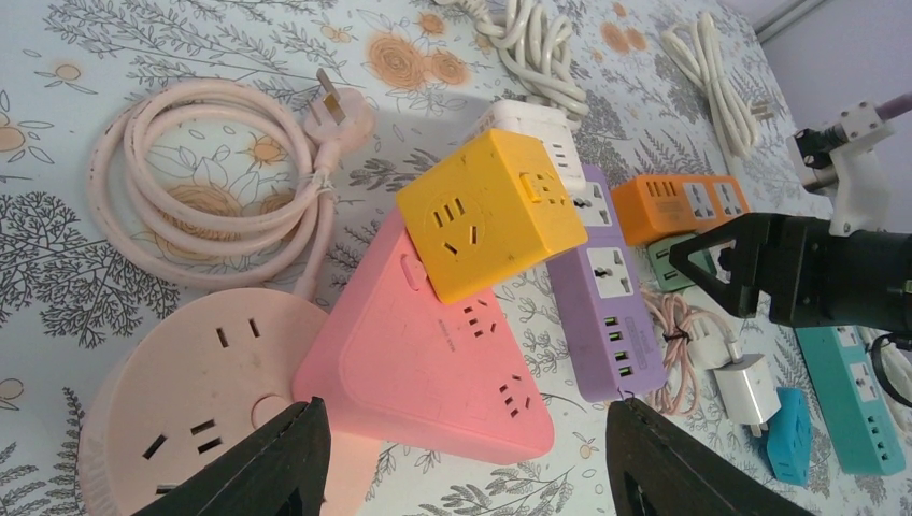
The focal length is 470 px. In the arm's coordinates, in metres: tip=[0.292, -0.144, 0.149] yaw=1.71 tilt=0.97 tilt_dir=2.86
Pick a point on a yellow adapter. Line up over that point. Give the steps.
Yellow adapter: pixel (488, 212)
Spot straight below the gripper: (303, 445)
Offset right in the image ≈ 0.045 m
Offset up in the image ≈ 0.089 m
Image right, in the arm's axes = (cos(yaw), sin(yaw)) = (cos(1.71), sin(1.71)) = (-0.139, 0.990)
Image up, in the arm's axes = (-sin(yaw), cos(yaw)) = (-0.990, -0.139)
Move = offset right × image right + offset up × image up = 0.045 × (-0.139, 0.990) + 0.089 × (-0.990, -0.139) = (-0.094, 0.032) m
New position = tip + move = (0.292, -0.144) + (-0.094, 0.032) = (0.198, -0.112) m
Length of the move = √((-0.094)² + 0.032²) = 0.099 m
Lined up to begin with (within 0.02 m)? 0.099 ≥ 0.02, so no
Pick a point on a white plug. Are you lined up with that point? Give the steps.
White plug: pixel (511, 115)
Spot straight below the gripper: (303, 445)
Offset right in the image ≈ 0.081 m
Offset up in the image ≈ 0.176 m
Image right, in the arm's axes = (cos(yaw), sin(yaw)) = (cos(1.71), sin(1.71)) = (-0.139, 0.990)
Image up, in the arm's axes = (-sin(yaw), cos(yaw)) = (-0.990, -0.139)
Move = offset right × image right + offset up × image up = 0.081 × (-0.139, 0.990) + 0.176 × (-0.990, -0.139) = (-0.185, 0.056) m
New position = tip + move = (0.292, -0.144) + (-0.185, 0.056) = (0.107, -0.088) m
Length of the move = √((-0.185)² + 0.056²) = 0.193 m
Lined up (within 0.02 m)? 0.193 ≥ 0.02, so no
